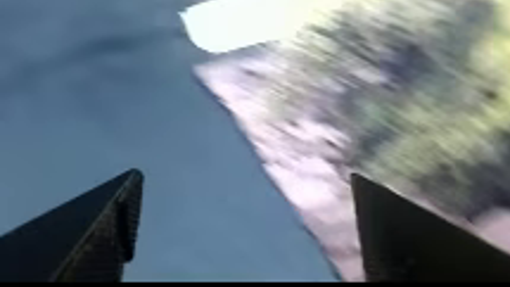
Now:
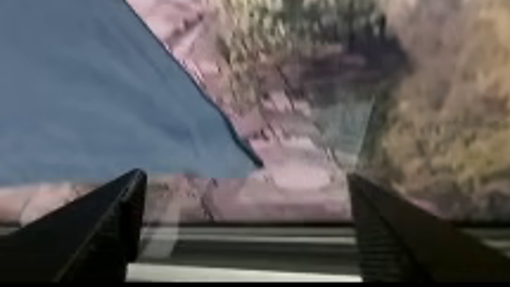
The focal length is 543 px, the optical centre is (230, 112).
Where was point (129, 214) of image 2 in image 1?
on the gripper
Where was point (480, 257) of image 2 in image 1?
on the gripper
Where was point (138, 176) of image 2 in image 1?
on the gripper
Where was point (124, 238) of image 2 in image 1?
on the gripper
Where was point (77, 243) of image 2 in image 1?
on the gripper
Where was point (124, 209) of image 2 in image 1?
on the gripper
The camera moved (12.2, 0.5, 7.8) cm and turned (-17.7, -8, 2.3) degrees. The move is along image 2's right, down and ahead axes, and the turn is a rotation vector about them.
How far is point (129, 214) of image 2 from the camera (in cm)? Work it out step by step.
Same point in image 1: it moves with the camera, so can't triangulate
Depth ~ 14.9 cm
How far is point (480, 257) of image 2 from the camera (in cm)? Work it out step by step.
Same point in image 1: it moves with the camera, so can't triangulate
Depth ~ 10.9 cm
